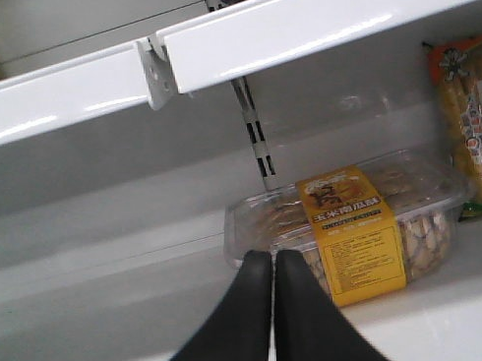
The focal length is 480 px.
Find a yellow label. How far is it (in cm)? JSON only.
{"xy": [353, 223], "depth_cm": 43.6}
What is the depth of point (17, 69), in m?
0.599
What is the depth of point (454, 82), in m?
0.555
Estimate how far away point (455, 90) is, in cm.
55.5
